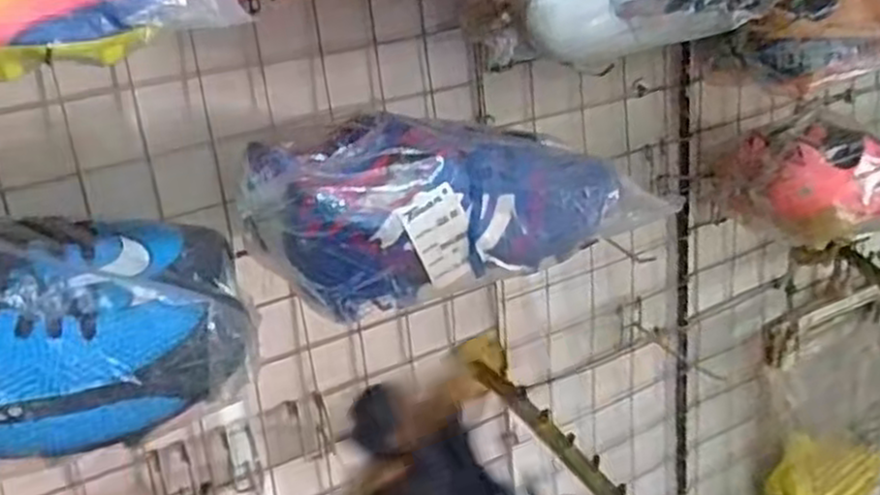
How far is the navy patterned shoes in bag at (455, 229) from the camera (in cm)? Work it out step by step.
Edges: (255, 257), (602, 160)
True size: about 25.4 cm
Size in the image = sqrt((602 - 255)^2 + (257 - 160)^2) = 360 px
Focal length: about 760 px
Depth = focal length * true size / size in the image = 760 * 25.4 / 360 = 53.6 cm
